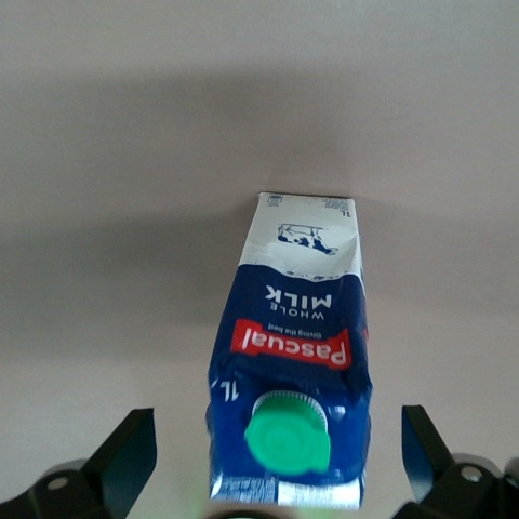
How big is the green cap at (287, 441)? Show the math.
Real size ≈ 3.4 cm
Opposite edges: (287, 391), (287, 475)
Apparent size = 475 - 391 = 84 px
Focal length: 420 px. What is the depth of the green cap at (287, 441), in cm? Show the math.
Depth = focal length * real size / apparent size = 420 * 3.4 / 84 = 17.0 cm
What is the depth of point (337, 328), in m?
0.196
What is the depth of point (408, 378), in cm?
41.5
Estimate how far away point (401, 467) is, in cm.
48.0
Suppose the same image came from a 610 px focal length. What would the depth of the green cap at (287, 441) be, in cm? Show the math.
Depth = focal length * real size / apparent size = 610 * 3.4 / 84 = 24.7 cm
